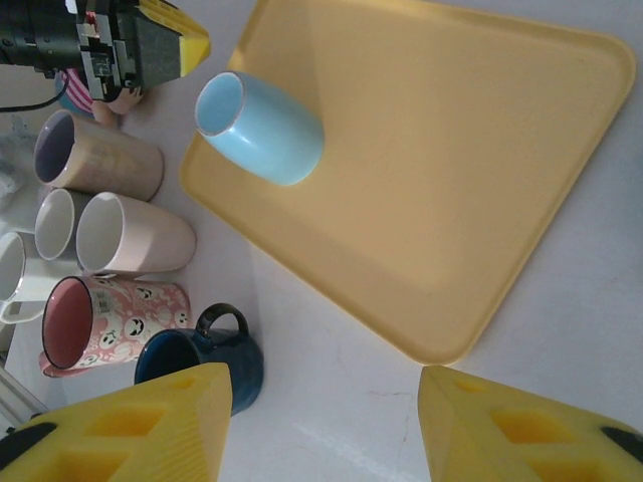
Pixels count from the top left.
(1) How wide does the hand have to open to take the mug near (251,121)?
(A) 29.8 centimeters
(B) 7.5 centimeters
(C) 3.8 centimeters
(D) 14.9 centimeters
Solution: (B)
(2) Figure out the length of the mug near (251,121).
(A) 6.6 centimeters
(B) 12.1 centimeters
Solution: (B)
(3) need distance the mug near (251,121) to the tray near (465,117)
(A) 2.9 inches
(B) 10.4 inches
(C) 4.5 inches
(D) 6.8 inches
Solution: (D)
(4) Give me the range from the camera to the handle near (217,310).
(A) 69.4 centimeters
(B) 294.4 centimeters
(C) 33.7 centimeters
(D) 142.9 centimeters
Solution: (C)
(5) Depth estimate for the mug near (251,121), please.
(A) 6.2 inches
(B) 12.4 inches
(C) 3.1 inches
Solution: (B)
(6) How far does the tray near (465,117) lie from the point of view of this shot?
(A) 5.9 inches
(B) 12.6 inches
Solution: (B)
